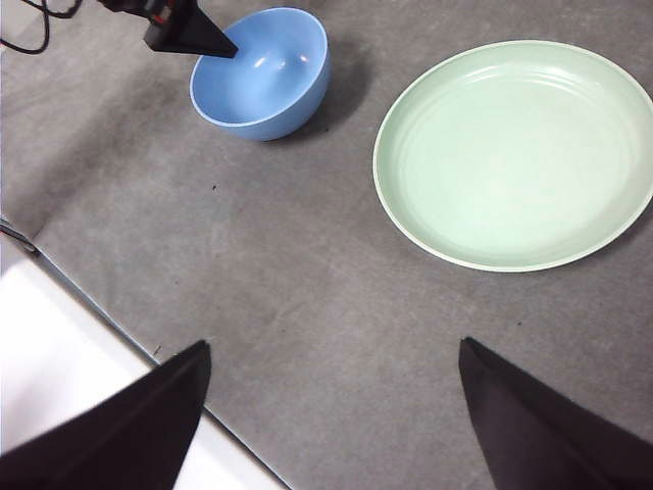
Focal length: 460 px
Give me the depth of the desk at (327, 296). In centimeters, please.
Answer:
~36.1 cm
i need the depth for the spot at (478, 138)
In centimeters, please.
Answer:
~37.6 cm
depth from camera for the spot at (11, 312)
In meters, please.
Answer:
~0.452 m
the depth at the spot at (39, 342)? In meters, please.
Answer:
~0.427 m
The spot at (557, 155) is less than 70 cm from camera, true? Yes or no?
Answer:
yes
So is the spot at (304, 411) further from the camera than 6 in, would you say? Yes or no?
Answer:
yes
